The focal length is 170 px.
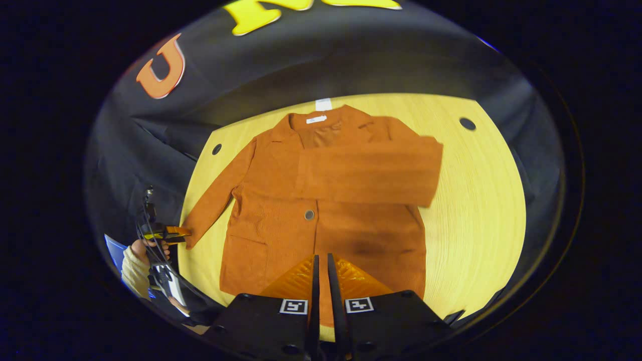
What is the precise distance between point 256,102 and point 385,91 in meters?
0.42

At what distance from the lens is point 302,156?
371 mm

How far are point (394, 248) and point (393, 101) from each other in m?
0.45

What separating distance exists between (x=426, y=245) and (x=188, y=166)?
42.42 inches

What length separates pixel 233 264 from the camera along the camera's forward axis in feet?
1.04

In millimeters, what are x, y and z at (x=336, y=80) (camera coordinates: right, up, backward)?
(42, 333, -366)

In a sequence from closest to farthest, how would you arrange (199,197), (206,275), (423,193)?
1. (423,193)
2. (206,275)
3. (199,197)

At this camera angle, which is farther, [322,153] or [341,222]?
[322,153]

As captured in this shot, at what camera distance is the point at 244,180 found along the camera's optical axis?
41.0 cm

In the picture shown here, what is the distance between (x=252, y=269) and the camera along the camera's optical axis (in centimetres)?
30.0

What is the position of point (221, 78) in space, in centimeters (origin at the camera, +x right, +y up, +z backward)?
(-26.4, 31.5, -26.8)

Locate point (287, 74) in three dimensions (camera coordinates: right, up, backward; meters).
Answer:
(-0.091, 0.323, -0.319)

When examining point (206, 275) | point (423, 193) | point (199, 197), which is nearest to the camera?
point (423, 193)

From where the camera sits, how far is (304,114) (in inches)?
17.38

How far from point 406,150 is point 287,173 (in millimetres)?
272

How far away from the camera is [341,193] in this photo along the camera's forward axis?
30.6cm

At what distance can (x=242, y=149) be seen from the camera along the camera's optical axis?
0.47 meters

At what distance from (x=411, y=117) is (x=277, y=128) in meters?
0.39

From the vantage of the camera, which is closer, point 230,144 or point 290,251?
point 290,251

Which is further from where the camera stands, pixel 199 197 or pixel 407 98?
pixel 199 197

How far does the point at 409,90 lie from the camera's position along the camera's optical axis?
1.221ft

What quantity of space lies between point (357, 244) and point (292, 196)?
173 millimetres

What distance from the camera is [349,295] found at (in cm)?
7.5
